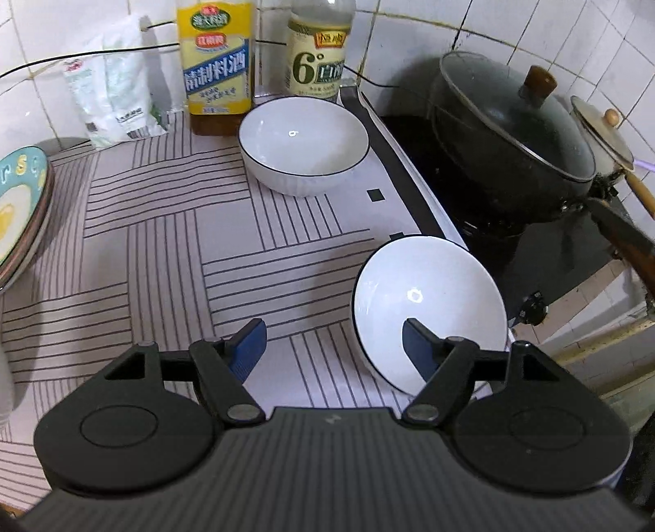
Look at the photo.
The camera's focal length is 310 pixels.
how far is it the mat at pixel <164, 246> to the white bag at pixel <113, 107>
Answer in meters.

0.175 m

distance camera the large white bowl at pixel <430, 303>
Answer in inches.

8.9 in

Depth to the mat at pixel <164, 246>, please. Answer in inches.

9.6 in

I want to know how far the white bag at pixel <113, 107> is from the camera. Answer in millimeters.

240 mm

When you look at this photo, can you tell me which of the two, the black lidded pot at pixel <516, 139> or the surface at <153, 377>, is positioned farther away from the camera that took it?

The black lidded pot at pixel <516, 139>

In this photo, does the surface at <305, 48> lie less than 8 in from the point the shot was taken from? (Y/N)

N

